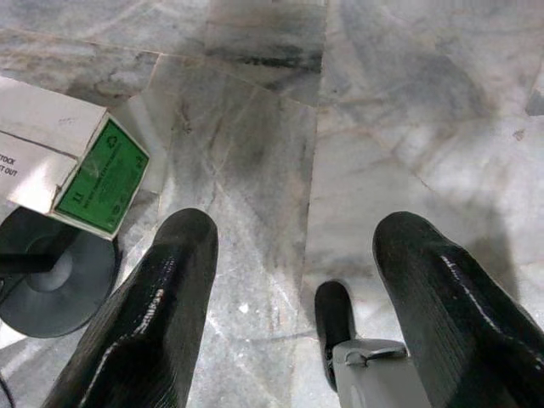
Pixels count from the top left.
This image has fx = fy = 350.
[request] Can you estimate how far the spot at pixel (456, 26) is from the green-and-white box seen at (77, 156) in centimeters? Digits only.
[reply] 79.3
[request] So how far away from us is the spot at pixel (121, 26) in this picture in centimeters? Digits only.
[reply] 84.2
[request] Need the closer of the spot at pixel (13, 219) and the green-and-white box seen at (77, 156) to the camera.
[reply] green-and-white box seen at (77, 156)
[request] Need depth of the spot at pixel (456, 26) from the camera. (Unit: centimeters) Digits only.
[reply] 73.3
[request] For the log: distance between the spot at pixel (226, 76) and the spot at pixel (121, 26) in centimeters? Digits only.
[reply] 30.8
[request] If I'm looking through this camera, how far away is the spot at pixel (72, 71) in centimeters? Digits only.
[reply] 84.0
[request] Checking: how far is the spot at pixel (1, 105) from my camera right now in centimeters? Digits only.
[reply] 62.8
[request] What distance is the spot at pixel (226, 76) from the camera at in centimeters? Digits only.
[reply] 78.2
